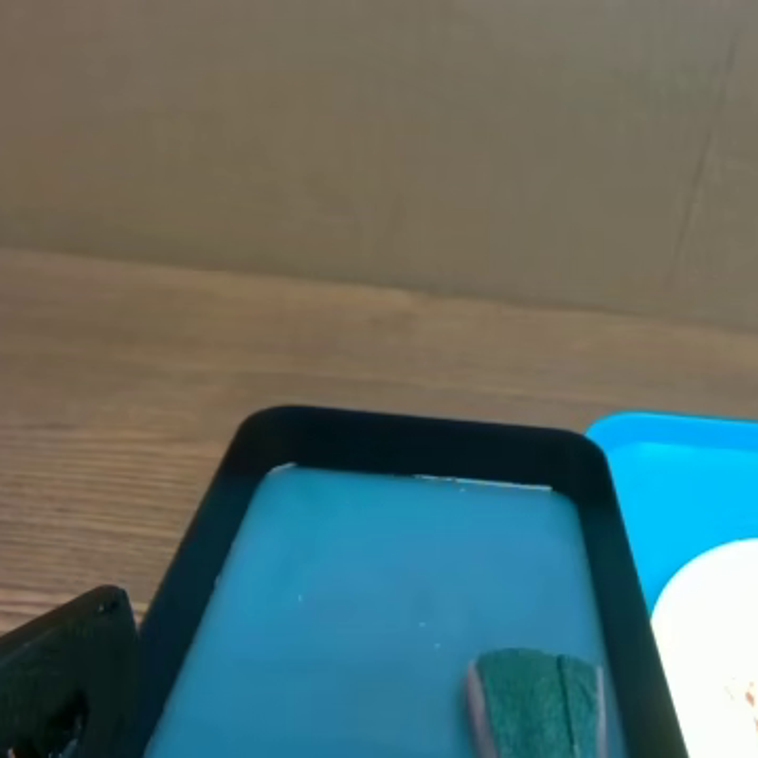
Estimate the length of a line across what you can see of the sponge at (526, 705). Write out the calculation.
True span ≈ 4.9 cm
Edges: (466, 705), (602, 705)
Apparent span = 602 − 466 = 136 px
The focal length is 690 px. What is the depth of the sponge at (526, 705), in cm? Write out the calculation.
Depth = focal length × true span / apparent span = 690 × 4.9 / 136 = 24.9 cm
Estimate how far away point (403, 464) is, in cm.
37.6
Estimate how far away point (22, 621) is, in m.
0.280
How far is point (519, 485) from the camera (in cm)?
38.0
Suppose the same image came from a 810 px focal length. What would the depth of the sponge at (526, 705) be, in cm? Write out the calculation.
Depth = focal length × true span / apparent span = 810 × 4.9 / 136 = 29.2 cm
